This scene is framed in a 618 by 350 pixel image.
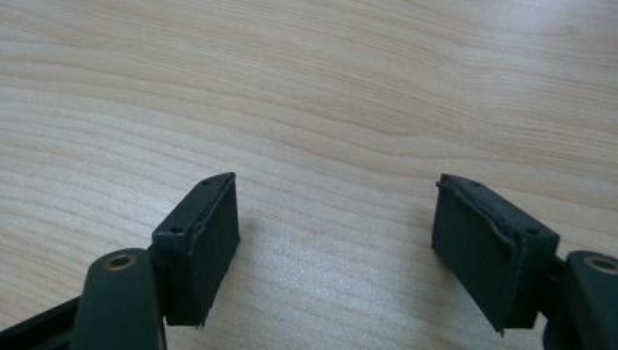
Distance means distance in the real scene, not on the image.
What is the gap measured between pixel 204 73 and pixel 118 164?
2.14 inches

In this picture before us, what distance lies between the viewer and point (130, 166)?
0.396ft

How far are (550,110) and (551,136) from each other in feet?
0.047

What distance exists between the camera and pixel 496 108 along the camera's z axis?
0.437 feet

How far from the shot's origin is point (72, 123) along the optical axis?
5.15 inches

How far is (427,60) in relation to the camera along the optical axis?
147mm

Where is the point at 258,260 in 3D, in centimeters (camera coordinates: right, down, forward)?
(-1.6, 2.8, 10.4)

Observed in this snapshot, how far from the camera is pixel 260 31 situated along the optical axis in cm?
15.8

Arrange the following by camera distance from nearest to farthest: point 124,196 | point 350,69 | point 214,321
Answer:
point 214,321
point 124,196
point 350,69

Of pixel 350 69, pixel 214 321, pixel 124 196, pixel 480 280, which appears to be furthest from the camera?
pixel 350 69

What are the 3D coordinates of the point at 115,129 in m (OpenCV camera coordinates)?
(-0.079, -0.019, 0.129)

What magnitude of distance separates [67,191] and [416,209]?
127mm

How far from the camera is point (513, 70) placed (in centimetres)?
14.4

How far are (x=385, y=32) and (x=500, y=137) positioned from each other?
7.5 centimetres

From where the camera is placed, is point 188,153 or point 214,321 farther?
point 188,153

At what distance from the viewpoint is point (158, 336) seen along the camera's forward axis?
0.046 meters

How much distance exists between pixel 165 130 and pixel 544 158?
0.150m

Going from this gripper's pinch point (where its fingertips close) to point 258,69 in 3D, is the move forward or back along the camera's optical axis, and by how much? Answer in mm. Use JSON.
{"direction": "forward", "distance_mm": 33}

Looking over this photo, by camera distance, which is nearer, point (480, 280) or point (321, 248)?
point (480, 280)

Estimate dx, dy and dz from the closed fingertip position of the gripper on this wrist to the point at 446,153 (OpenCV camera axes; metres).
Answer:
(0.045, -0.015, 0.010)

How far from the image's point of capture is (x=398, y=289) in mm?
99

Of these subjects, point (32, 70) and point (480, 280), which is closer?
point (480, 280)

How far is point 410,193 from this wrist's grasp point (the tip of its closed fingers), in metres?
0.028

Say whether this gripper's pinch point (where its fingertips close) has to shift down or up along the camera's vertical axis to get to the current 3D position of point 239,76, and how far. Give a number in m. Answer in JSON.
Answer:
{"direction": "up", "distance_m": 0.051}

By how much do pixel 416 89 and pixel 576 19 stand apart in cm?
10.2

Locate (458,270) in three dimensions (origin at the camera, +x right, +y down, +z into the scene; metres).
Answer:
(0.037, 0.024, 0.079)

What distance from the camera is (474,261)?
72 millimetres
